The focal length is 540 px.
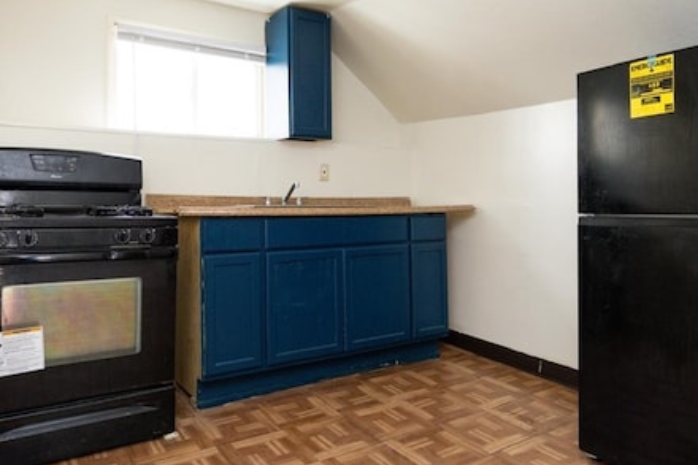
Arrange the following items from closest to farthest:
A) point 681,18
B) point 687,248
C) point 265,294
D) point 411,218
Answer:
point 687,248
point 681,18
point 265,294
point 411,218

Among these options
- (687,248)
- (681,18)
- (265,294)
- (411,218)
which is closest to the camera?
(687,248)

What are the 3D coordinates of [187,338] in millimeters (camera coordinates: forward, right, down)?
(2703, -810, 531)

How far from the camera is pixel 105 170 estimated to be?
249cm

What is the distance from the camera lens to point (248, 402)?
266cm

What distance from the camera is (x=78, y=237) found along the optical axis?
6.68ft

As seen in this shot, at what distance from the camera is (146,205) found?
2.95 meters

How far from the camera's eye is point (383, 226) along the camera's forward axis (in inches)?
122

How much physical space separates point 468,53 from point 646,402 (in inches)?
77.2

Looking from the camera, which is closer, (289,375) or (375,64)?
(289,375)

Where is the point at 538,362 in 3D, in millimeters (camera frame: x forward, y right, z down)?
(3114, 1065, 729)

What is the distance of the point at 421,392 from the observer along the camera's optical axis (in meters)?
2.82

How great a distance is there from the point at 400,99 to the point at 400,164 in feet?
1.61

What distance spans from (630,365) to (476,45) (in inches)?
71.0

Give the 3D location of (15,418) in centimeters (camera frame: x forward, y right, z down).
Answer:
(194, -121, 67)

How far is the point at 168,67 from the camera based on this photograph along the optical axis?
10.3 feet

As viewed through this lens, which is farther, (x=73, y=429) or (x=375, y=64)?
(x=375, y=64)

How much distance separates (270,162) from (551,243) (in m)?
1.74

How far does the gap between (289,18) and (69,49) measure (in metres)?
1.25

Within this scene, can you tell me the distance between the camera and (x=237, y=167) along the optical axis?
3.27 metres

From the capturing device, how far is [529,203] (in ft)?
10.3

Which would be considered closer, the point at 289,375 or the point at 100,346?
the point at 100,346

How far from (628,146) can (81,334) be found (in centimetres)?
214
